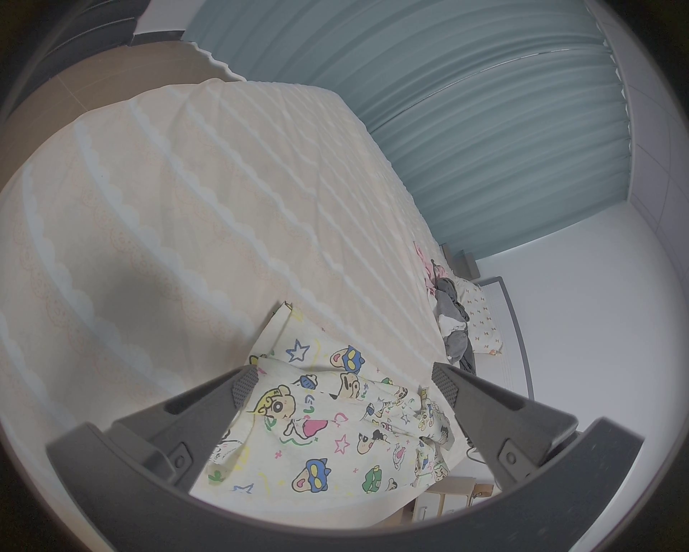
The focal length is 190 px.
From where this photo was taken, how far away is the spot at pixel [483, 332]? 118.0 centimeters
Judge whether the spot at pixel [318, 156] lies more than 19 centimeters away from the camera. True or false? true
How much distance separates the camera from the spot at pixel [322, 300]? 24.5 centimeters
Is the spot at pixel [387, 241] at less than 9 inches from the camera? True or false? false
